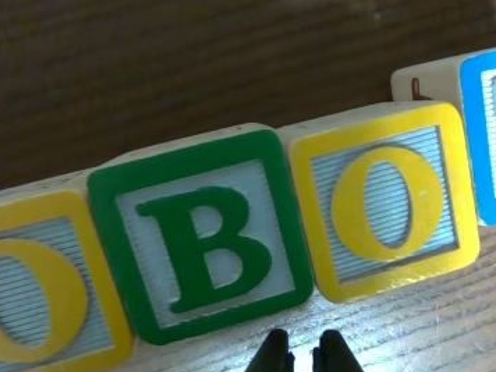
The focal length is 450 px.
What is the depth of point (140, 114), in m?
0.094
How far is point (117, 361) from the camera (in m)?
0.071
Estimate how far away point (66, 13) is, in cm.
8.9
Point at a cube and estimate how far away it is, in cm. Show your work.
Location: (192, 199)
Endpoints: (108, 258), (295, 208)
Apparent size = √((295 − 108)² + (258 − 208)²) = 194 px
True size ≈ 3.0 cm
Distance from the camera = focal length × true size ÷ apparent size = 450 × 3.0 ÷ 194 = 7.0 cm
